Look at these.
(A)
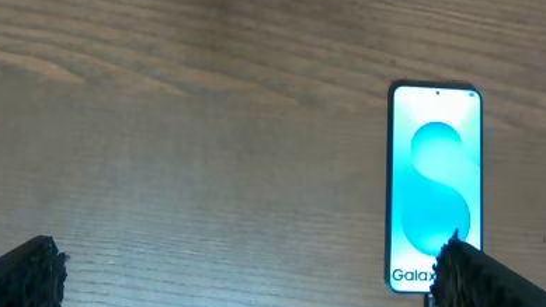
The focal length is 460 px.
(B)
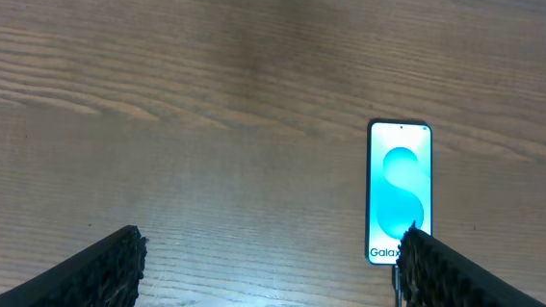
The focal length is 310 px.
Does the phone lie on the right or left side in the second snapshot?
right
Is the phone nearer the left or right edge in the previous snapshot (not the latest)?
right
